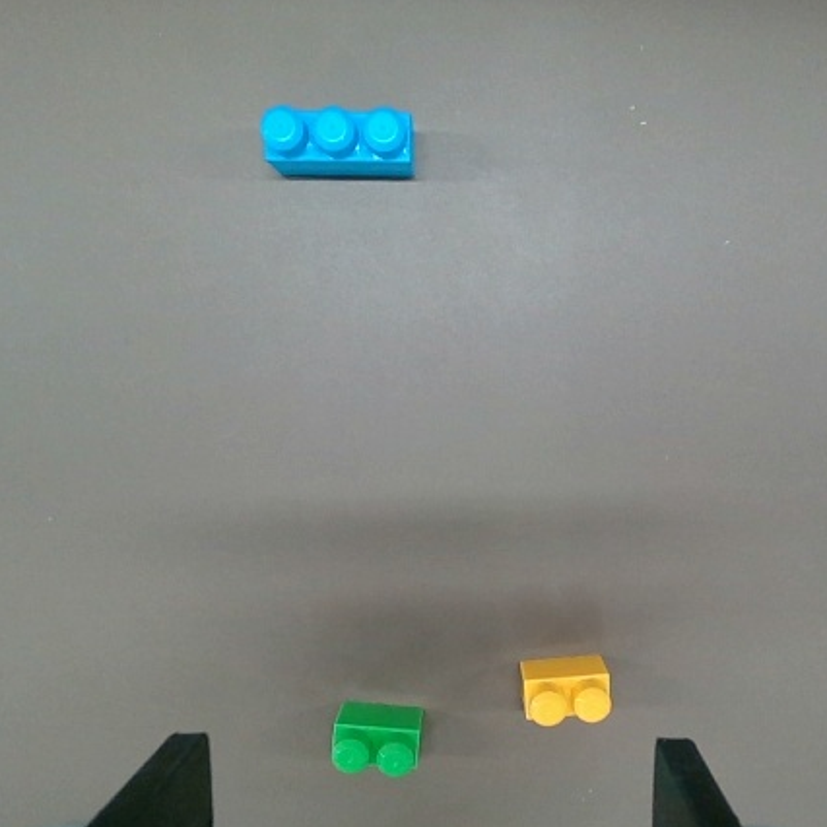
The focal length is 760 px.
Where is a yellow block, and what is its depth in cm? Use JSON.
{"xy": [565, 688], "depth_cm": 54.2}
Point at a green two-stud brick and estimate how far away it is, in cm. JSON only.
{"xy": [377, 734], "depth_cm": 54.1}
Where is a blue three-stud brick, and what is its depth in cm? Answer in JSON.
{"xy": [338, 142], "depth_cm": 47.3}
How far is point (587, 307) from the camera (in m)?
0.538
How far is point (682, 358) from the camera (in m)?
0.546
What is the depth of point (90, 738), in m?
0.580
